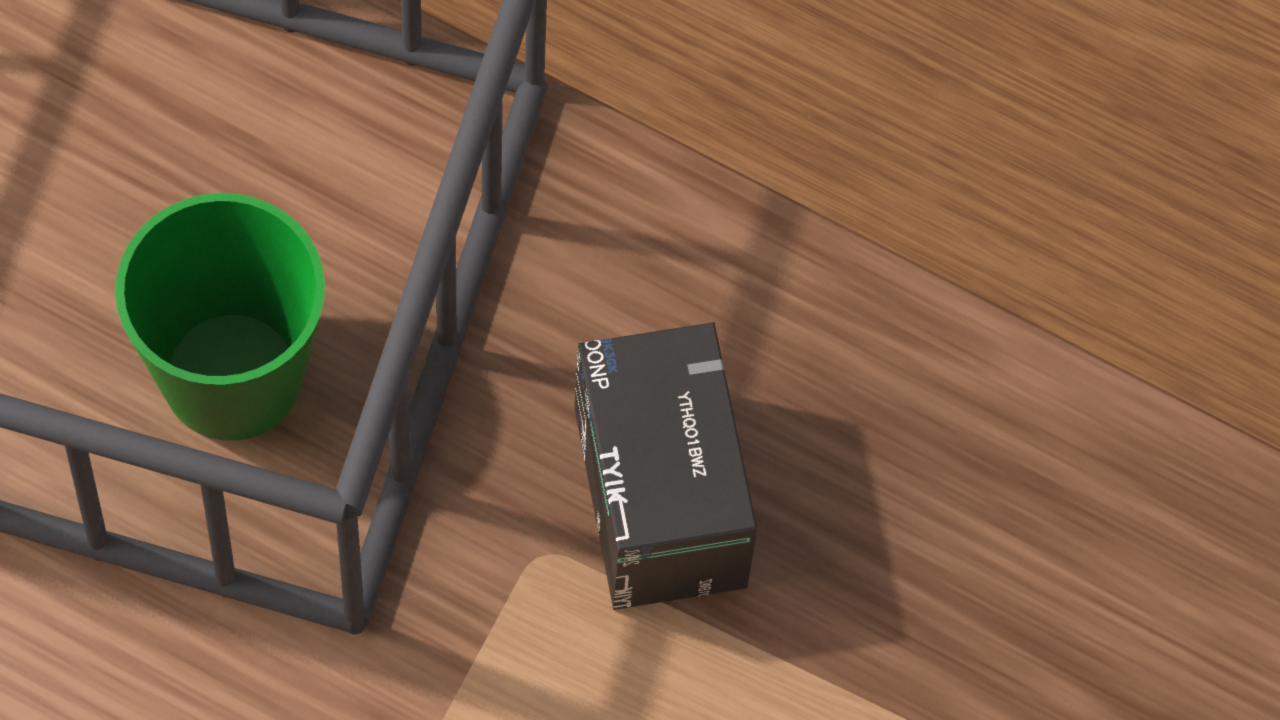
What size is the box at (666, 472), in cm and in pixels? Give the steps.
True size ≈ 9.5 cm
Opposite edges: (640, 334), (690, 597)
Size in pixels = √((690 − 640)² + (597 − 334)²) = 268 px
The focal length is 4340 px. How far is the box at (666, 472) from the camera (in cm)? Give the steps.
Depth = focal length × true size ÷ size in pixels = 4340 × 9.5 ÷ 268 = 153.8 cm
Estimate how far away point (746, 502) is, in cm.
145.4
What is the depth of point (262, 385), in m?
1.460
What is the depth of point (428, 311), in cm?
141.8
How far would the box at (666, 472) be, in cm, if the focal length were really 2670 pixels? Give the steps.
Depth = focal length × true size ÷ size in pixels = 2670 × 9.5 ÷ 268 = 94.6 cm
